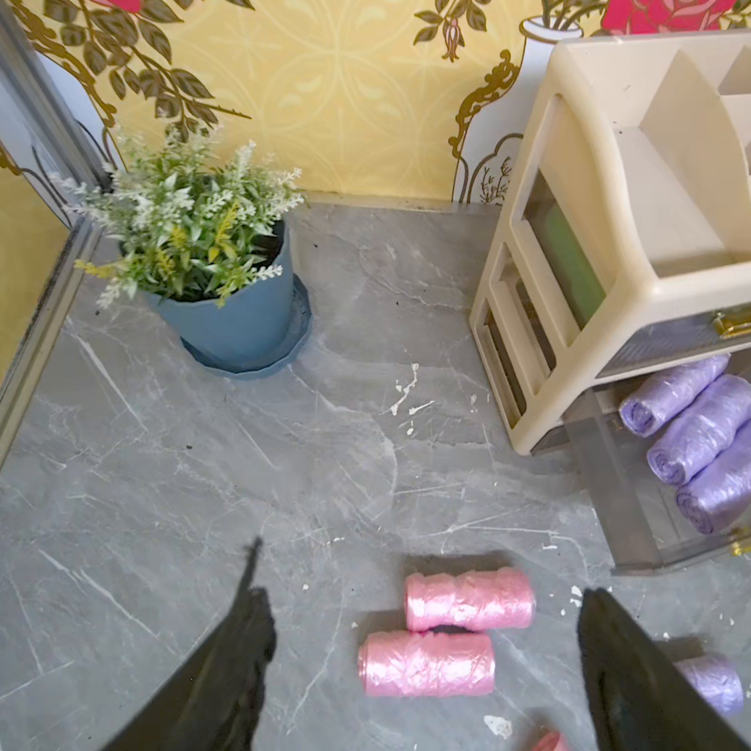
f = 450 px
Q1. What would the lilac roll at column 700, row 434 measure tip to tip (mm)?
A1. It measures roughly 105 mm.

